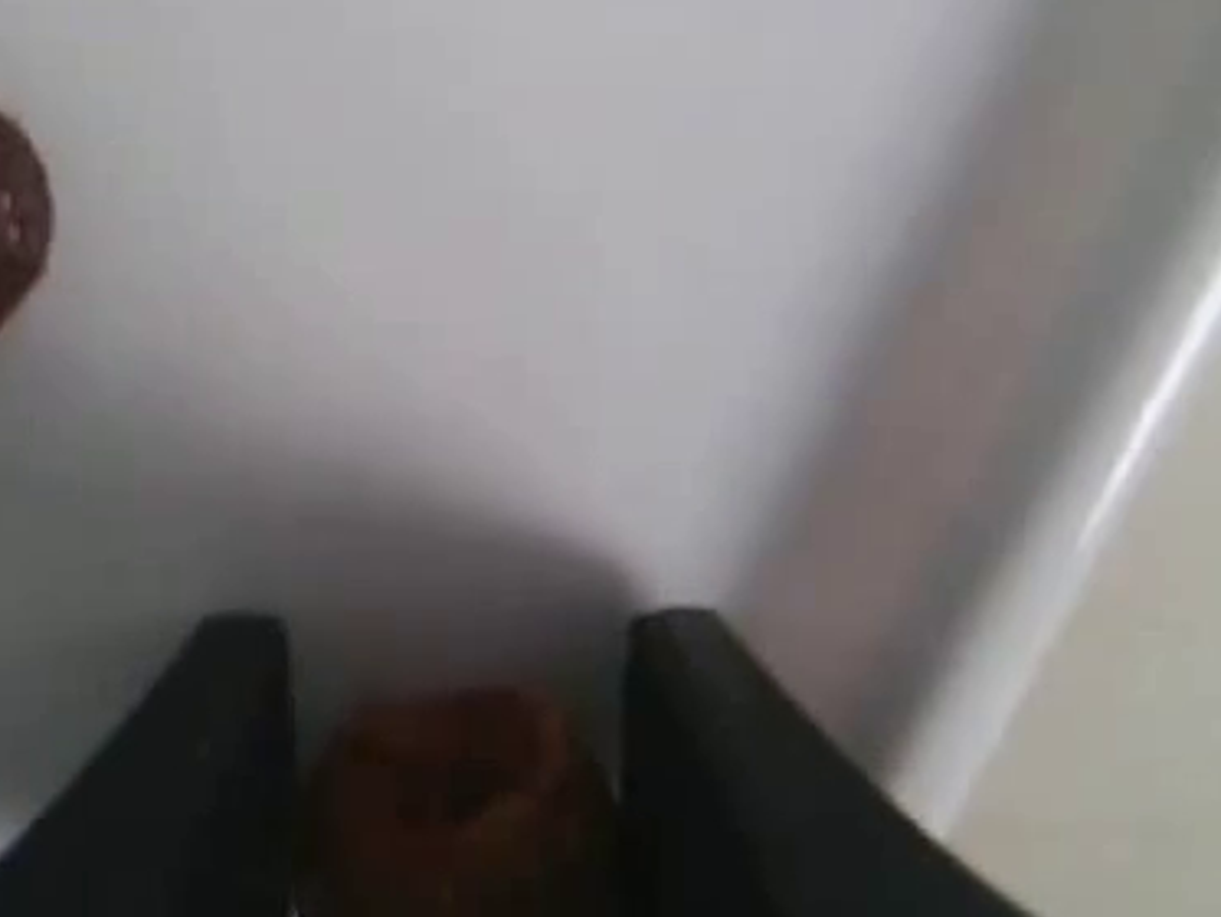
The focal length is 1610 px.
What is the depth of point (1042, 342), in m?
0.122
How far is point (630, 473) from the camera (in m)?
0.124
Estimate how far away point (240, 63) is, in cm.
11.2
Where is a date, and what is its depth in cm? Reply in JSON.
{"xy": [456, 876], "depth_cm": 10.9}
